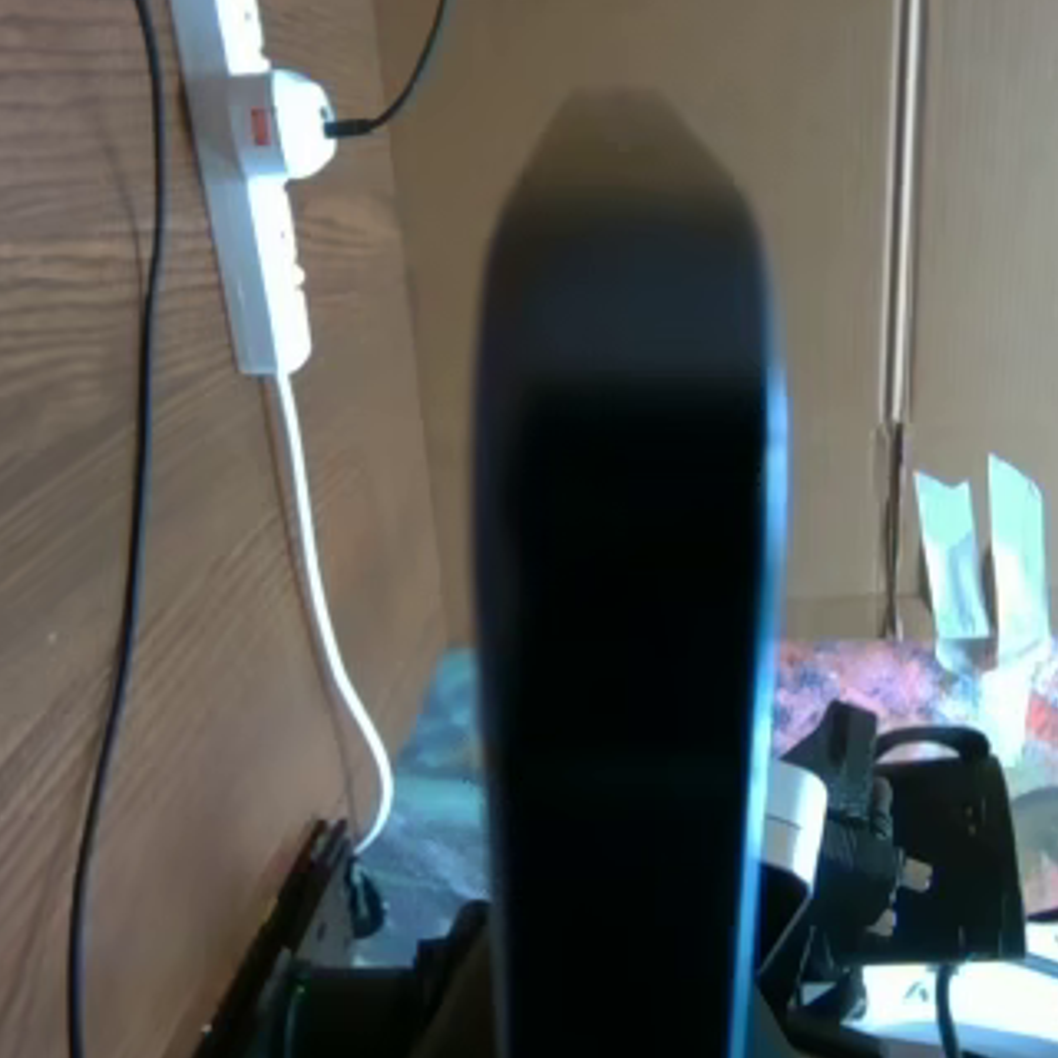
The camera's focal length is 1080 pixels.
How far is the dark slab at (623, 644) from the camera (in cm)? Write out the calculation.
Actual size ≈ 1.4 cm
Edge pixels: (481, 644), (772, 644)
Size in the image = 772 - 481 = 291 px
Depth = focal length · actual size / size in the image = 1080 · 1.4 / 291 = 5.2 cm
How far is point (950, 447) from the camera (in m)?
1.002
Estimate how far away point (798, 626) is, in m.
1.073
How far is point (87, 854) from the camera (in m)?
0.418
